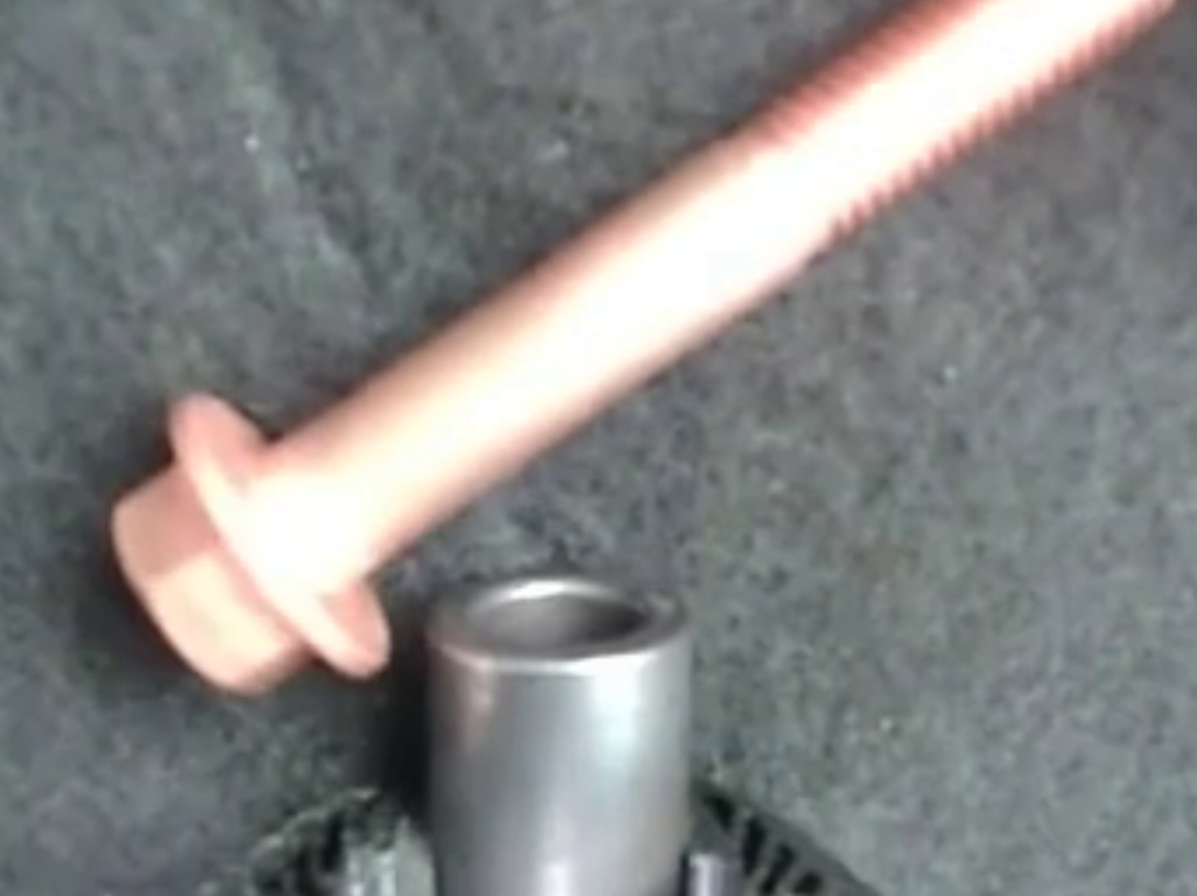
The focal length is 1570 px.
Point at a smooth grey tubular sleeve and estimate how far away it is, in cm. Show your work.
Location: (558, 673)
Endpoints: (432, 847), (684, 847)
Size in pixels = 684 − 432 = 252 px
Real size ≈ 2.0 cm
Distance = focal length × real size / size in pixels = 1570 × 2.0 / 252 = 12.5 cm
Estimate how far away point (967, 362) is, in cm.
14.2
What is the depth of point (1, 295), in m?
0.129
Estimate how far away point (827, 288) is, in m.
0.138
